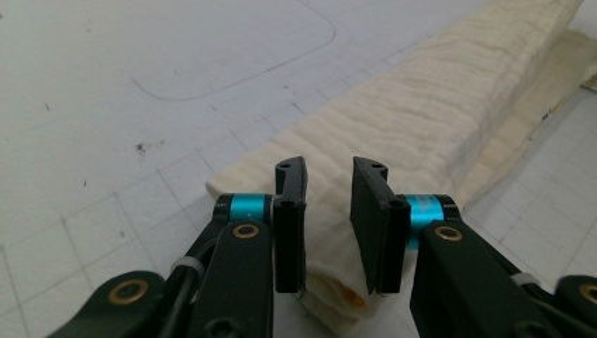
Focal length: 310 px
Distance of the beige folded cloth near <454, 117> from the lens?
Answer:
approx. 14.9 cm
